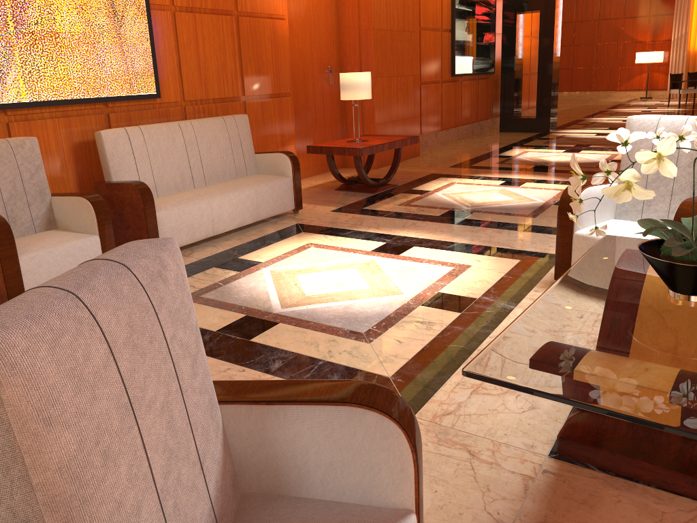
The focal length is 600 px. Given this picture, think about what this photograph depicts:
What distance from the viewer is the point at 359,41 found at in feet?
25.6

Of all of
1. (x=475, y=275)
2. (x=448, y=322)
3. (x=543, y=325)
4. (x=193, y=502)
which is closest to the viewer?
(x=193, y=502)

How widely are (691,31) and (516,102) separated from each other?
11.7 meters

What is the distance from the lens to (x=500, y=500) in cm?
183

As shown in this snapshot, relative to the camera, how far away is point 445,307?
3331 mm

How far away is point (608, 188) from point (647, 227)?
25 cm

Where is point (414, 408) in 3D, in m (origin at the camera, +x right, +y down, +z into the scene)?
(0.26, 0.67, 2.35)

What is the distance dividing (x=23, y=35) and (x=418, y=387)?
3.56 metres

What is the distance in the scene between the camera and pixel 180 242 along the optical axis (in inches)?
178

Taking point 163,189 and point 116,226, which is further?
point 163,189

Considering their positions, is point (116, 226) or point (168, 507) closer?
point (168, 507)

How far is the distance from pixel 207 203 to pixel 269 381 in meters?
3.47

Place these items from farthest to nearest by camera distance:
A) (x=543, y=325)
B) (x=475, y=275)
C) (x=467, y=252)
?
(x=467, y=252) → (x=475, y=275) → (x=543, y=325)

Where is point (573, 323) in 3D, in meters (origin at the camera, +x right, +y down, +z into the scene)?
(0.70, 0.27, 1.87)

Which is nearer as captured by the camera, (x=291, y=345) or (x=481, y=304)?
(x=291, y=345)

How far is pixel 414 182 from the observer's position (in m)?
7.08

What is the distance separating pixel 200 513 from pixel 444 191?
560cm

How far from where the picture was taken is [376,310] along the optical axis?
3326 mm

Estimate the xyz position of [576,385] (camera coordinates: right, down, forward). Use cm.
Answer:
(57, 37, 152)

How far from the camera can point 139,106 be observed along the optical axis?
502 cm

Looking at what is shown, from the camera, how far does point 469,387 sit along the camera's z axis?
248 centimetres

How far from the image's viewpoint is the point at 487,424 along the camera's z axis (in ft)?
7.30

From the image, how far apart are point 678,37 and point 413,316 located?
20687 millimetres
